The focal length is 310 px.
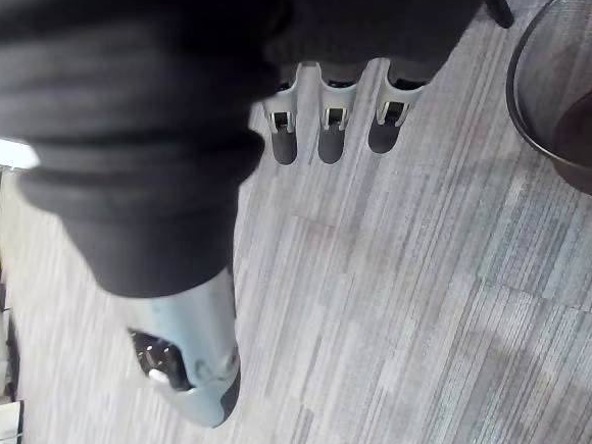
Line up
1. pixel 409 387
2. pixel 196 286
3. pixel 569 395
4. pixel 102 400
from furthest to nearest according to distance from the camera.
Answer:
pixel 102 400 → pixel 409 387 → pixel 569 395 → pixel 196 286

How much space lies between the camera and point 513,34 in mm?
596

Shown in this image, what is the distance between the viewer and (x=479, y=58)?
0.632 m

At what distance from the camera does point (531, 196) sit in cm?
54.7

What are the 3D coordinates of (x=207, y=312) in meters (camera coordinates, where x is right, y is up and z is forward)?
(-0.019, -0.020, 0.065)

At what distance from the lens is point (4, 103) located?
0.128 feet

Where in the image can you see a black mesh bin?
(572, 93)

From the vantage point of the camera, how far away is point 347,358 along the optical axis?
0.726 meters

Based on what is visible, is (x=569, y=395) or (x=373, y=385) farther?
(x=373, y=385)

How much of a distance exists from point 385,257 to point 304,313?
27.5cm

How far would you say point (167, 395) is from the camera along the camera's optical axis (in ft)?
0.247

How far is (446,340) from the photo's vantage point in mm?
598

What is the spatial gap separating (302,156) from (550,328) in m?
0.670

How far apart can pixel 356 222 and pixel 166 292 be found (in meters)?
0.726

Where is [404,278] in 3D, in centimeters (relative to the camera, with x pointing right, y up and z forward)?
(23.1, -11.9, 66.8)

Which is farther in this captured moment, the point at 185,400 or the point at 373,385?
the point at 373,385

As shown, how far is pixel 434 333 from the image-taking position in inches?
24.17

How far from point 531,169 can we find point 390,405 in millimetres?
524
